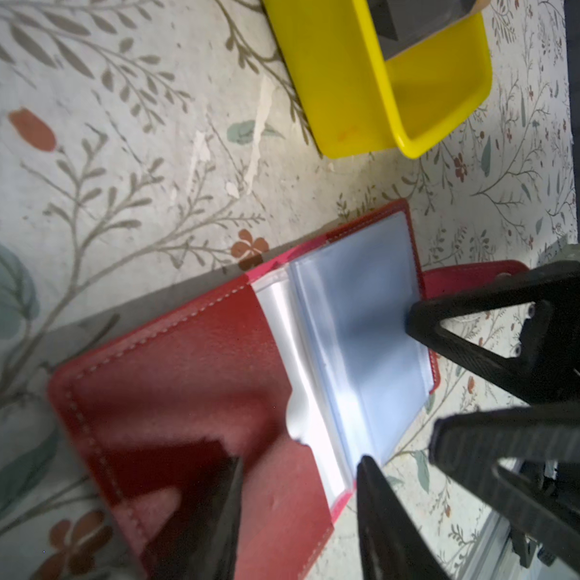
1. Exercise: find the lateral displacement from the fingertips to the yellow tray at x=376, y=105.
26 mm to the right.
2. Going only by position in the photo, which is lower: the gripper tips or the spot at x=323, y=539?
The spot at x=323, y=539 is lower in the photo.
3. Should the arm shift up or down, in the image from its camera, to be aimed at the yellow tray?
Up, in the image.
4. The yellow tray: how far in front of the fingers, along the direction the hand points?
The yellow tray is 52 mm ahead.
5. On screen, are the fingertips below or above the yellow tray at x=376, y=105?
The fingertips appear below the yellow tray at x=376, y=105 in the image.
